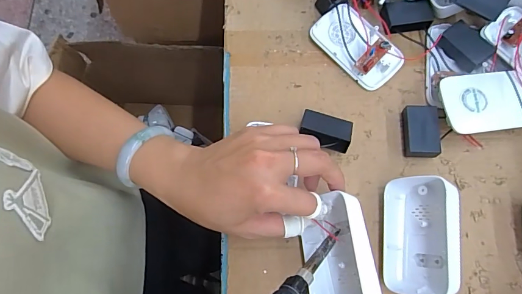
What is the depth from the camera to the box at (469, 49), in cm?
37.2
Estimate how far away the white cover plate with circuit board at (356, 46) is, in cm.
37.6
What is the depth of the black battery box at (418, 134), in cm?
34.8
